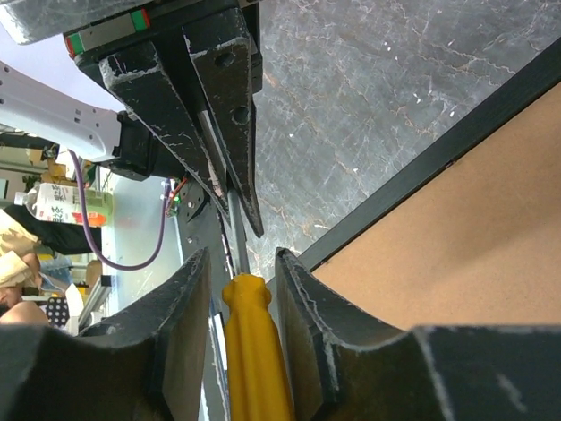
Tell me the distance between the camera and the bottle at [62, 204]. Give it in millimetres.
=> Along the camera's viewing axis, the bottle at [62, 204] is 895 mm out.
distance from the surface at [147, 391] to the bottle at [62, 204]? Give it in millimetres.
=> The distance of the surface at [147, 391] from the bottle at [62, 204] is about 983 mm.
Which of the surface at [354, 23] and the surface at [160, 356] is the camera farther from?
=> Measured from the camera, the farther of the surface at [354, 23] and the surface at [160, 356] is the surface at [354, 23].
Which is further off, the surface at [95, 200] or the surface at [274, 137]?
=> Between the surface at [95, 200] and the surface at [274, 137], the object deeper in the scene is the surface at [95, 200].
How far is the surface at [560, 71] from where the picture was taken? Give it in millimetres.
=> From the viewpoint of this photo, the surface at [560, 71] is 211 mm away.
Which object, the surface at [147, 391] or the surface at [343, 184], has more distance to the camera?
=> Comparing the surface at [343, 184] and the surface at [147, 391], the more distant object is the surface at [343, 184].
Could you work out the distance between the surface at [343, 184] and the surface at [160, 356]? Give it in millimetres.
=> The actual distance between the surface at [343, 184] and the surface at [160, 356] is close to 303 mm.
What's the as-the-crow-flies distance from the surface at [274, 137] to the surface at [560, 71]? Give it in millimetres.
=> The direct distance between the surface at [274, 137] and the surface at [560, 71] works out to 280 mm.
